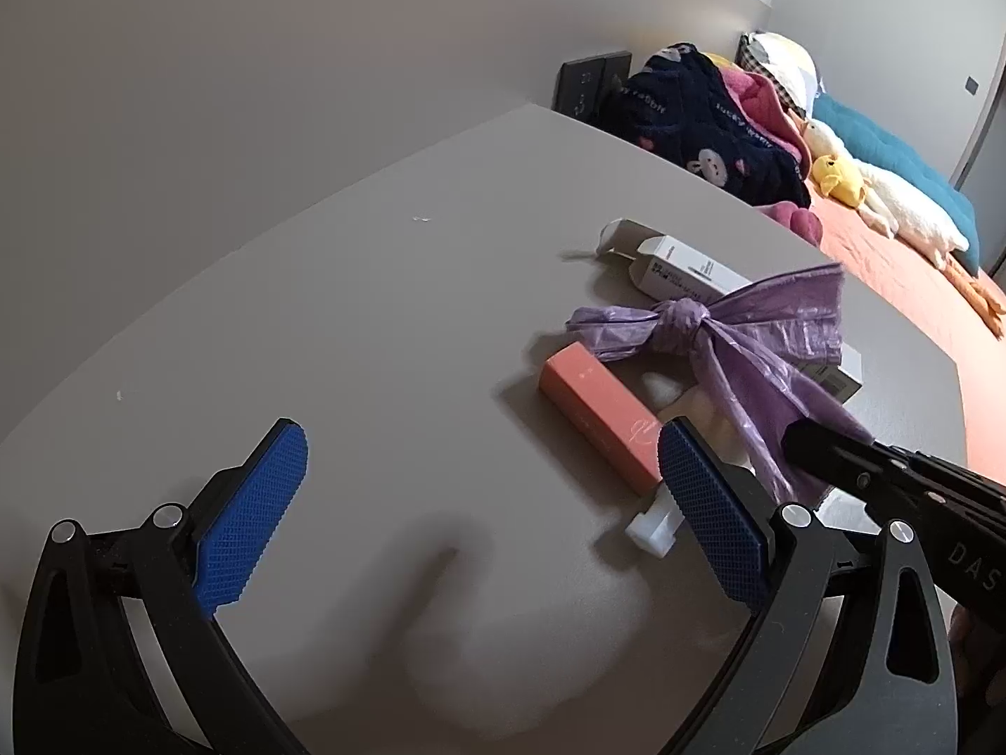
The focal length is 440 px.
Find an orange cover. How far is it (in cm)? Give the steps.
Position in the image: (589, 396)
Endpoints: (587, 437), (633, 394)
Span in pixels = √((633 − 587)² + (437 − 394)²) = 63 px
Real span ≈ 2.4 cm
Depth = focal length × real span / span in pixels = 440 × 2.4 / 63 = 16.8 cm
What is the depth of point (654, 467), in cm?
14.0
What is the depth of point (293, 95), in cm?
19.4
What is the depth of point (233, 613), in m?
0.104
